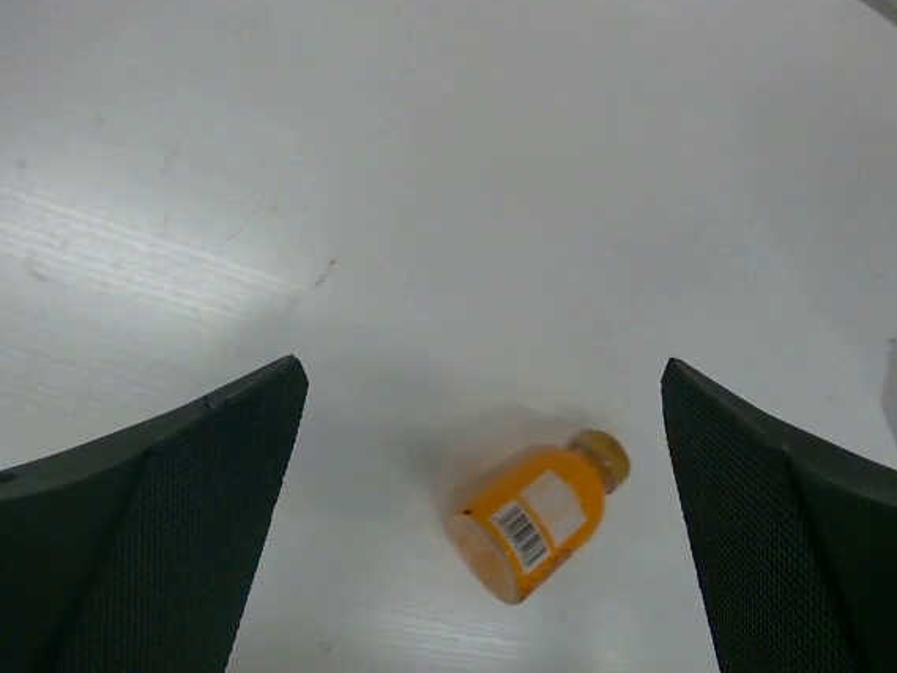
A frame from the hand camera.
[INFO] depth reading for the orange bottle near (521, 530) (cm): 34.3
[INFO] the orange bottle near (521, 530) sideways distance from gripper (cm): right by 1.5
